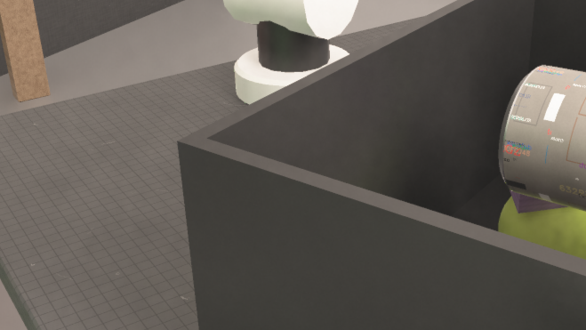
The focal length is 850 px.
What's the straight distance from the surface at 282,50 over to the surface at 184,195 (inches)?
I'd say 18.0 inches.
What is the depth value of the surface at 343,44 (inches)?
The depth is 41.0 inches.
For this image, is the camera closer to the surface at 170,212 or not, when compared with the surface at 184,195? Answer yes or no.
No.
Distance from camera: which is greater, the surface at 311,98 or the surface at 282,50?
The surface at 282,50 is deeper.
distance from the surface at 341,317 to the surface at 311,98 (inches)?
Looks like 5.4 inches.
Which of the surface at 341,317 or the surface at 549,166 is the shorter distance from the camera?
It's the surface at 341,317.
